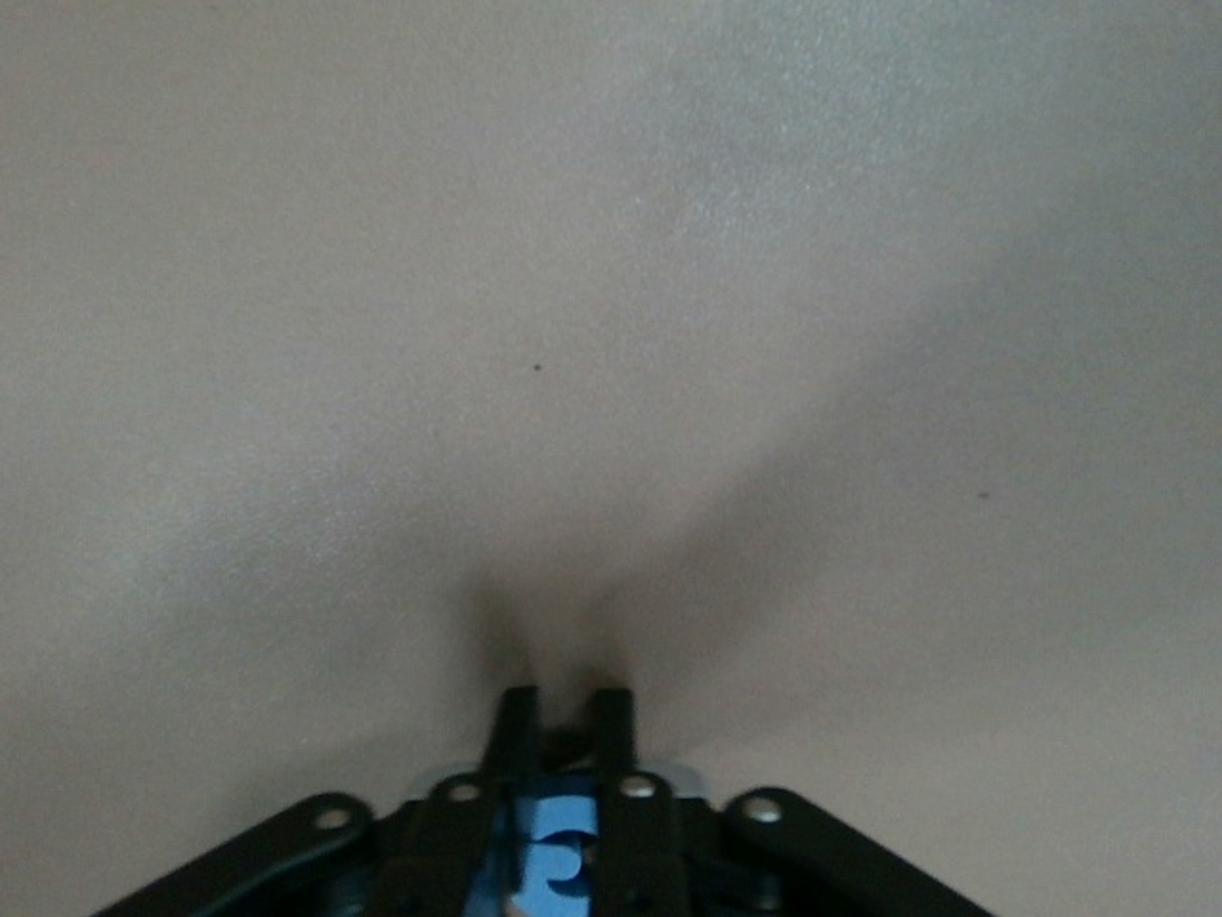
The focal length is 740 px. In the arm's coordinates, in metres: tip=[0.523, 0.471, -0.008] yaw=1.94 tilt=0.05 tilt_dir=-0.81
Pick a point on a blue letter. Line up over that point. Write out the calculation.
Blue letter: pixel (554, 860)
Where the gripper would land: (567, 730)
Gap right in the image ≈ 0.000 m
Gap up in the image ≈ -0.016 m
Image right, in the arm's axes = (cos(yaw), sin(yaw)) = (cos(1.94), sin(1.94)) = (-0.361, 0.933)
Image up, in the arm's axes = (-sin(yaw), cos(yaw)) = (-0.933, -0.361)
Move = gap right · image right + gap up · image up = 0.000 · (-0.361, 0.933) + (-0.016) · (-0.933, -0.361) = (0.015, 0.006) m
Target = tip + move = (0.523, 0.471) + (0.015, 0.006) = (0.538, 0.477) m
Distance to move = √(0.015² + 0.006²) = 0.016 m
Already lined up (within 0.02 m)? 0.016 < 0.02, so yes
